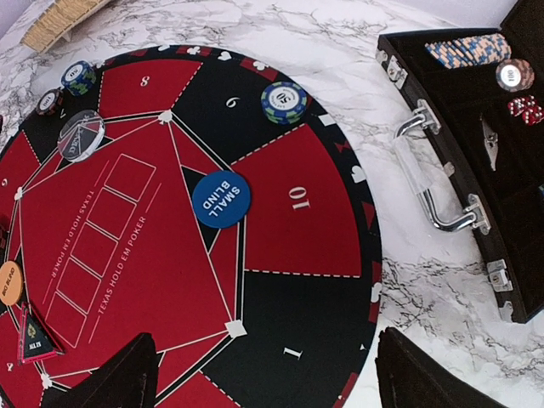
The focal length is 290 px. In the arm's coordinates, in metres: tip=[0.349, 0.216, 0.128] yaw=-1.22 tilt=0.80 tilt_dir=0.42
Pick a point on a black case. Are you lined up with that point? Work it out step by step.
Black case: pixel (461, 93)
Going straight down, the gripper lands at: (278, 325)
Offset right in the image ≈ 0.194 m
Offset up in the image ≈ 0.197 m
Image right, in the arm's axes = (cos(yaw), sin(yaw)) = (cos(-1.22), sin(-1.22)) = (0.344, -0.939)
Image up, in the arm's axes = (-sin(yaw), cos(yaw)) = (0.939, 0.344)
Move = offset right × image right + offset up × image up = 0.194 × (0.344, -0.939) + 0.197 × (0.939, 0.344) = (0.252, -0.114) m
New position = tip + move = (0.349, 0.216) + (0.252, -0.114) = (0.601, 0.102) m
Distance to move = √(0.252² + (-0.114)²) = 0.277 m
Lined up (within 0.02 m)? 0.277 ≥ 0.02, so no
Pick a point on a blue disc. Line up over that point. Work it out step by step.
Blue disc: pixel (222, 195)
Going straight down, the gripper lands at: (278, 325)
Offset right in the image ≈ -0.043 m
Offset up in the image ≈ 0.101 m
Image right, in the arm's axes = (cos(yaw), sin(yaw)) = (cos(-1.22), sin(-1.22)) = (0.344, -0.939)
Image up, in the arm's axes = (-sin(yaw), cos(yaw)) = (0.939, 0.344)
Move = offset right × image right + offset up × image up = -0.043 × (0.344, -0.939) + 0.101 × (0.939, 0.344) = (0.080, 0.075) m
New position = tip + move = (0.349, 0.216) + (0.080, 0.075) = (0.429, 0.291) m
Distance to move = √(0.080² + 0.075²) = 0.110 m
Already lined up (within 0.02 m)? 0.110 ≥ 0.02, so no
